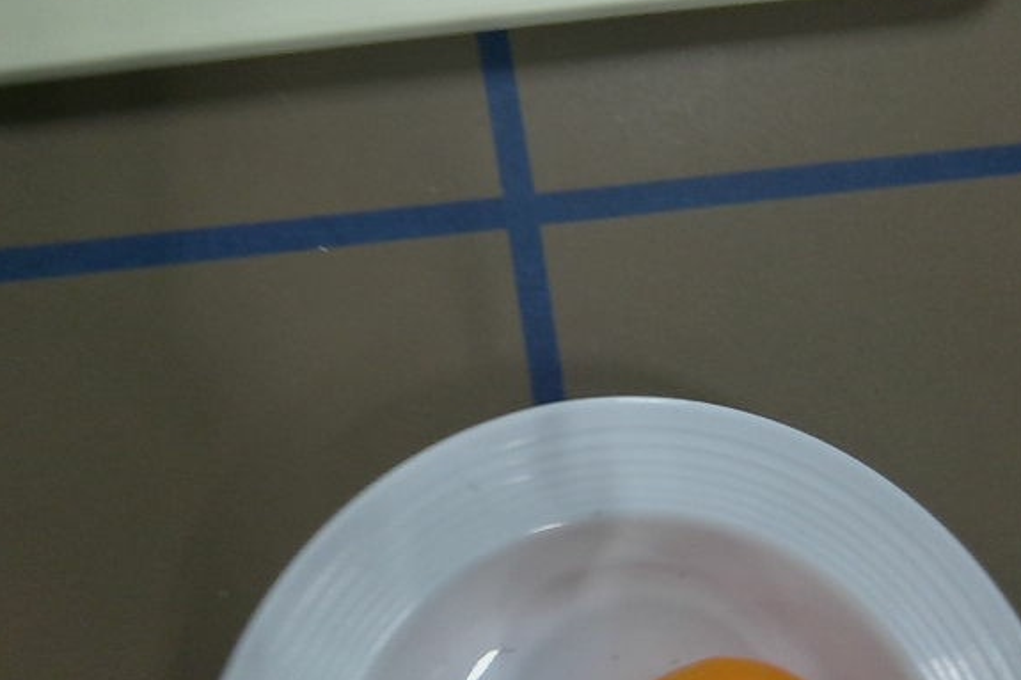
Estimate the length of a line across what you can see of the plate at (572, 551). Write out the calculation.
Physical size: about 17.7 cm
Opposite edges: (277, 583), (991, 583)
Size in the image = 991 - 277 = 714 px
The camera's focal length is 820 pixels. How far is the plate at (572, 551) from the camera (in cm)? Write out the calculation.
Depth = focal length * physical size / size in the image = 820 * 17.7 / 714 = 20.3 cm
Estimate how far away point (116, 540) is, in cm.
23.0
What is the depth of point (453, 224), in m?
0.247
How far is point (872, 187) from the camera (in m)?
0.257
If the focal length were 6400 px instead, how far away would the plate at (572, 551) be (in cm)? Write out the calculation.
Depth = focal length * physical size / size in the image = 6400 * 17.7 / 714 = 158.7 cm
